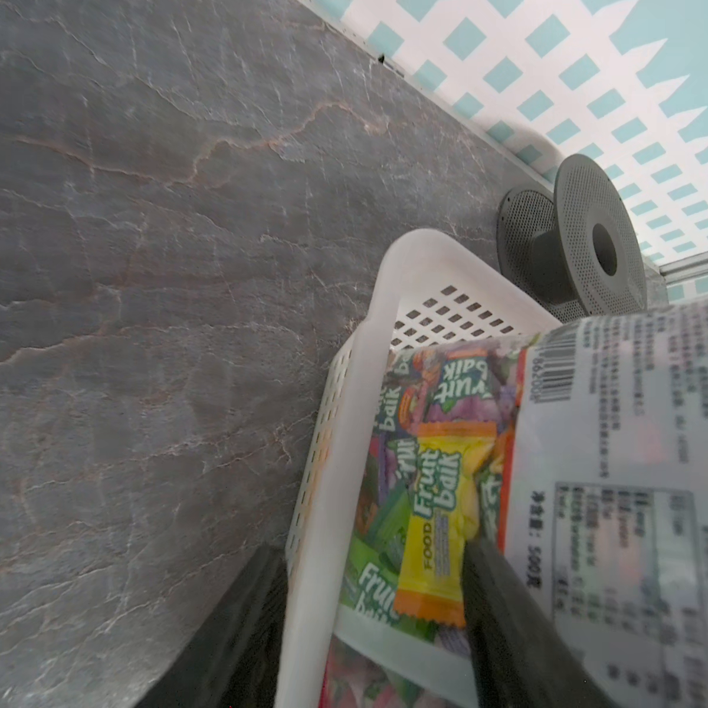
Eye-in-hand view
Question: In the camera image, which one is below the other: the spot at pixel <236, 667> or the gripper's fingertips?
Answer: the spot at pixel <236, 667>

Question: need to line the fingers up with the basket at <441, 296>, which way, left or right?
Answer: right

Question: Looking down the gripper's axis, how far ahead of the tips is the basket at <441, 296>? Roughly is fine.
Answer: 0.14 meters

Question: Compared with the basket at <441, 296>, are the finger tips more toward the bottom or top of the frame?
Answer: bottom

